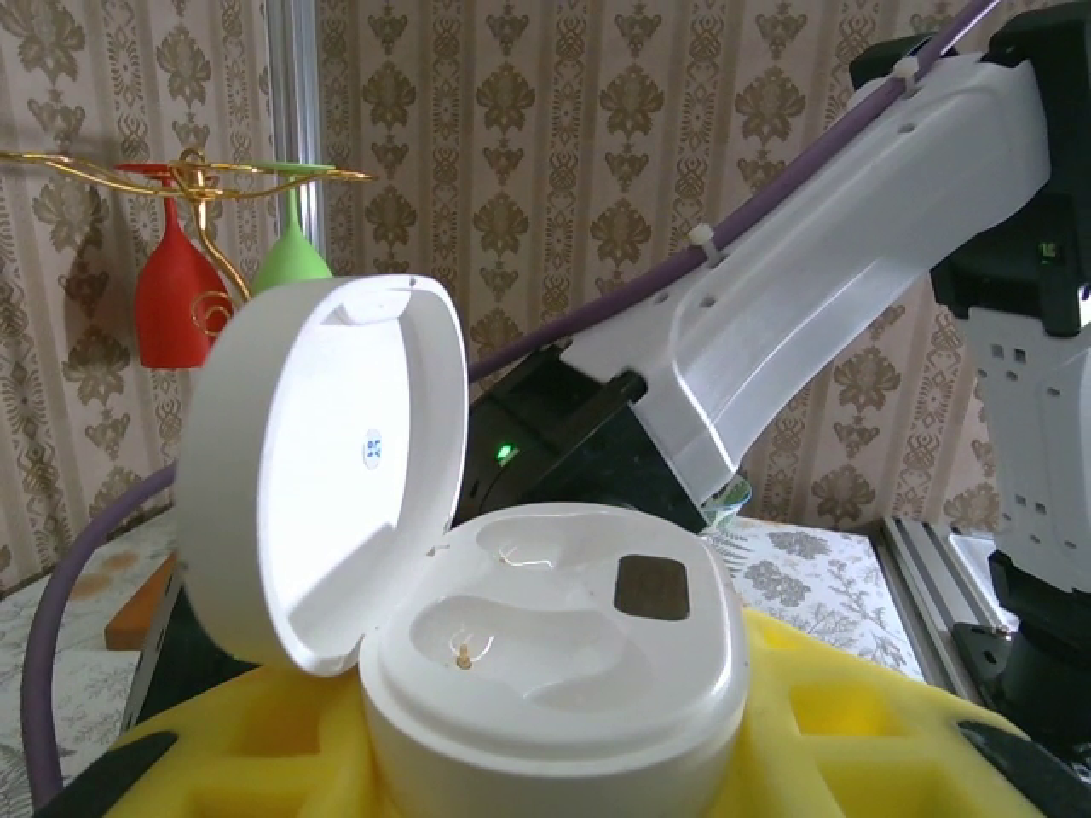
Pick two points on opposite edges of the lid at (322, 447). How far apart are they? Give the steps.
Real size ≈ 3.7 cm
Edges: (297, 666), (342, 280)
Size in pixels = √((342 - 297)² + (666 - 280)²) = 389 px
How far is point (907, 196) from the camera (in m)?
0.219
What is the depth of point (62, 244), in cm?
55.3
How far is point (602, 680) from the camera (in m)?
0.062
